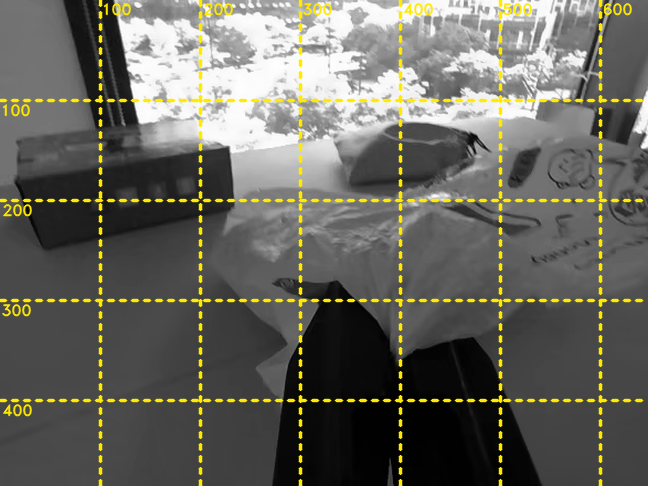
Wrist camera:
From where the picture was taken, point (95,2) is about 66.1 centimeters away.
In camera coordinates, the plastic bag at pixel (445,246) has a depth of 8.0 centimeters.
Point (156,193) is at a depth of 38.7 centimeters.
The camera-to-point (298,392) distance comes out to 6.3 centimeters.
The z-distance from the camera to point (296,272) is 11.3 centimeters.
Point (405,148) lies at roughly 48.9 centimeters from the camera.
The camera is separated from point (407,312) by 7.2 centimeters.
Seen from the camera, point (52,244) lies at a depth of 35.7 centimeters.
